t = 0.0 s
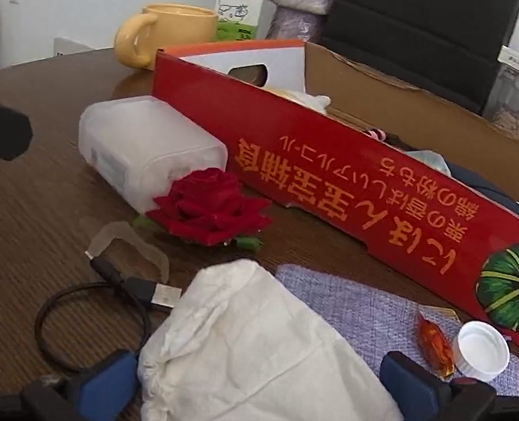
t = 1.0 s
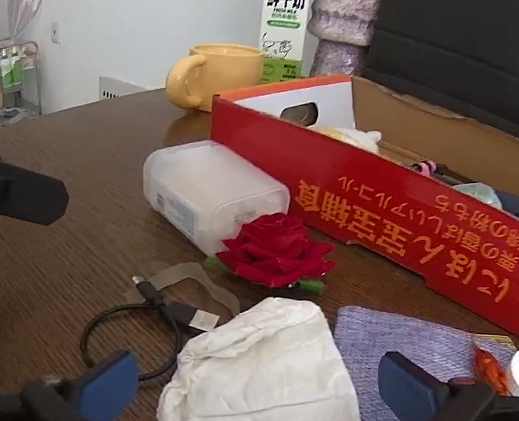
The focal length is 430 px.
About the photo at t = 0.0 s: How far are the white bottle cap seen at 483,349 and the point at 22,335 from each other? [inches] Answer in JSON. {"value_in": 8.2}
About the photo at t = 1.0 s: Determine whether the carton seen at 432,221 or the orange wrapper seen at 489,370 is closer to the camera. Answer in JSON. {"value": "orange wrapper"}
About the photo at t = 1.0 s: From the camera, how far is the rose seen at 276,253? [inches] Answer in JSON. {"value_in": 8.8}
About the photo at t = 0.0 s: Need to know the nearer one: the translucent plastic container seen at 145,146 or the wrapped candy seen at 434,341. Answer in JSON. {"value": "wrapped candy"}
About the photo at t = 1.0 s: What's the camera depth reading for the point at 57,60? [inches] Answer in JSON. {"value_in": 58.9}
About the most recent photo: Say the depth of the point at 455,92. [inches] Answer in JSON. {"value_in": 21.2}
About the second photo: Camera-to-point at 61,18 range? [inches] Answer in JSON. {"value_in": 54.9}
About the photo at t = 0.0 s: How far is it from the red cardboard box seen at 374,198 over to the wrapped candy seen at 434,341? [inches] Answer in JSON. {"value_in": 3.6}
